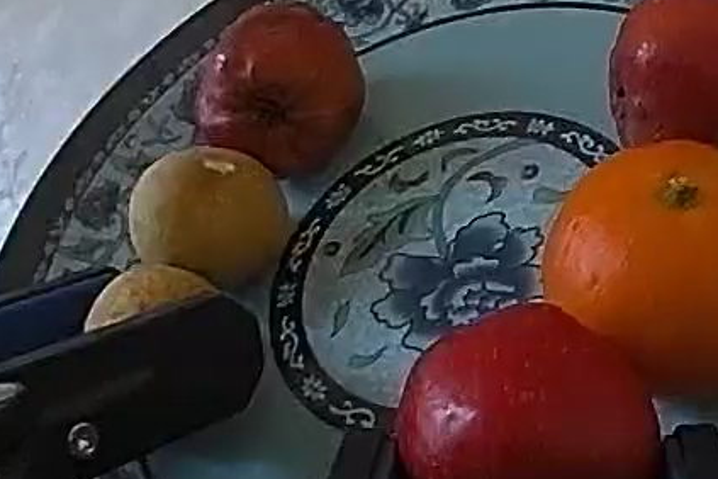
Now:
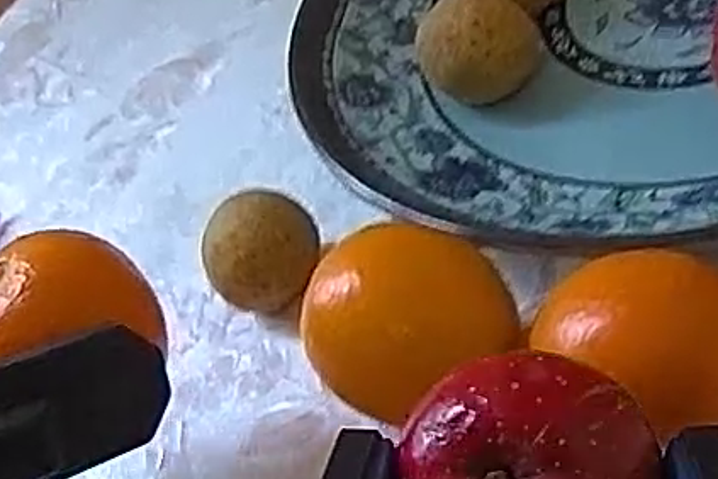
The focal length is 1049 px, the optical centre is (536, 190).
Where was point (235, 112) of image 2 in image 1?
out of view
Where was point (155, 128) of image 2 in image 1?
out of view
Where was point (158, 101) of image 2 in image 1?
out of view
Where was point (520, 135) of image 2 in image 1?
out of view
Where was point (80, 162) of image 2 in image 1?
out of view
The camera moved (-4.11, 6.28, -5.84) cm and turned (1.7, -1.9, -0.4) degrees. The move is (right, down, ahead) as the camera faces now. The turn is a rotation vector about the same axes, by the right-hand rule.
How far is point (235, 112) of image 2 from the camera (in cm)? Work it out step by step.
In image 1: out of view, so can't triangulate
Depth by eye ≈ 25.4 cm
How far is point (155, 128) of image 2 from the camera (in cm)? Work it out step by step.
In image 1: out of view, so can't triangulate
Depth by eye ≈ 26.1 cm
